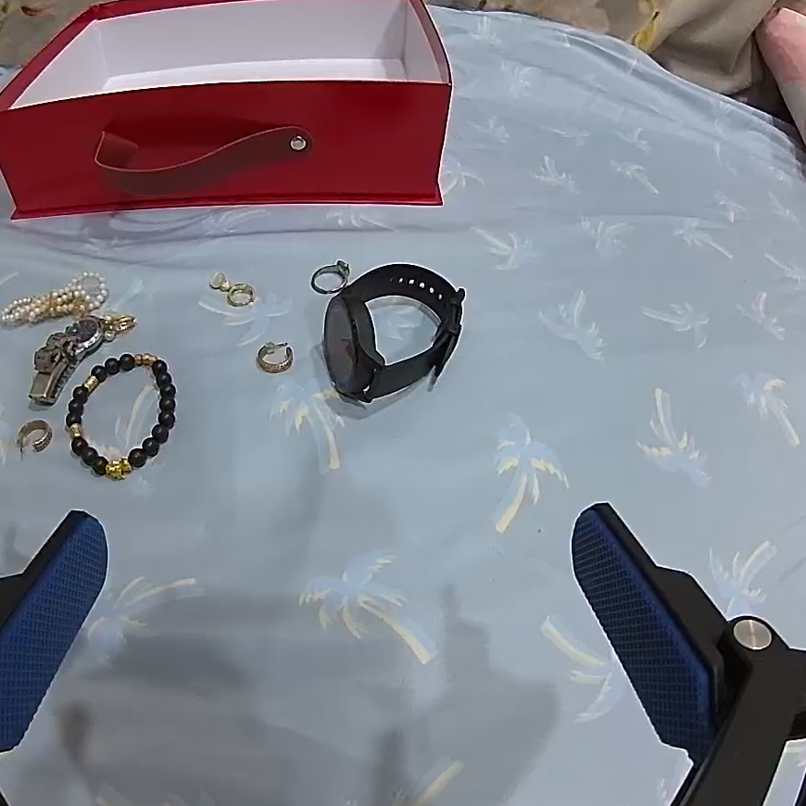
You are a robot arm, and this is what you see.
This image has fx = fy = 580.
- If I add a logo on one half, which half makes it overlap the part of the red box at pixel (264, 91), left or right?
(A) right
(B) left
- (B) left
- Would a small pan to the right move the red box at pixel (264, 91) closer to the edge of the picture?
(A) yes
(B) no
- (A) yes
